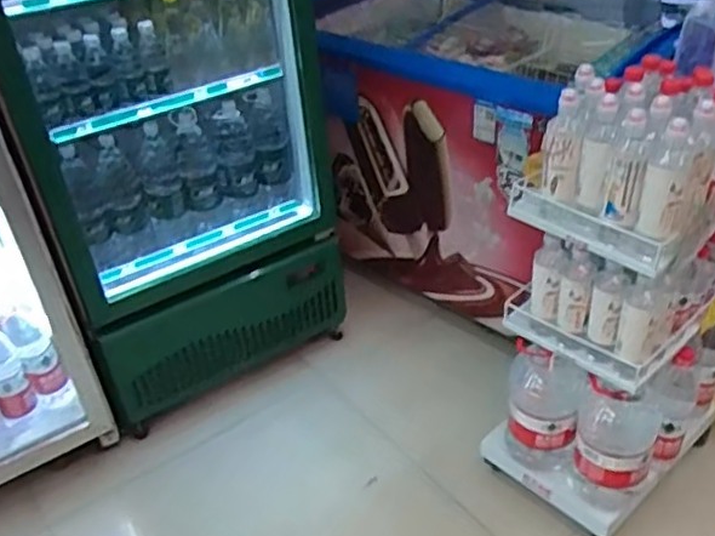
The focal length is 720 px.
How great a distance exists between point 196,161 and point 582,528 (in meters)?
1.228

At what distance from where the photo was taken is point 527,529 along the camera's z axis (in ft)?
5.069

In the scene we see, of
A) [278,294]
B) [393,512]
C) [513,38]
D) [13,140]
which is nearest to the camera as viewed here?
[13,140]

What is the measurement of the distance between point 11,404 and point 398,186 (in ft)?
3.733

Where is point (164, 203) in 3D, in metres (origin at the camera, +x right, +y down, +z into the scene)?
(-0.479, -0.160, 1.790)

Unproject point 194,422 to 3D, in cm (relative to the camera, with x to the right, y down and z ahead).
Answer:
(-42.5, 40.4, 185.8)

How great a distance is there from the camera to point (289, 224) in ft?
6.291

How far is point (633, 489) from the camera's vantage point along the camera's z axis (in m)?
1.434

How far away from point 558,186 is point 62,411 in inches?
49.97

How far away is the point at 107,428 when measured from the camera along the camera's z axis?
1.763 metres

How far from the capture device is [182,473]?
1773 mm

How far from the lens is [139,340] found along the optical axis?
1.739 m

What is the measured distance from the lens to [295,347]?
2.018 m

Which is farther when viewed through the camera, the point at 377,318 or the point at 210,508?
the point at 377,318

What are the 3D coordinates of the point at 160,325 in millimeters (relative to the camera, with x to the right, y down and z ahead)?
(-482, 142, 1753)

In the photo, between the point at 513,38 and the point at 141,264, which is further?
the point at 513,38

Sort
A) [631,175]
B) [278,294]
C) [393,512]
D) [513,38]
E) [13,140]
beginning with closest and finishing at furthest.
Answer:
1. [631,175]
2. [13,140]
3. [393,512]
4. [278,294]
5. [513,38]

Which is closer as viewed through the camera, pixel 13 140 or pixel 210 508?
pixel 13 140

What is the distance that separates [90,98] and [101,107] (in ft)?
0.099

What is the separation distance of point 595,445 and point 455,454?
1.340 ft

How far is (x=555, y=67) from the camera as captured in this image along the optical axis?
81.18 inches

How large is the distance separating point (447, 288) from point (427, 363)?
22.1 centimetres

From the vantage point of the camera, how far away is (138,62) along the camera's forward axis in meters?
1.604
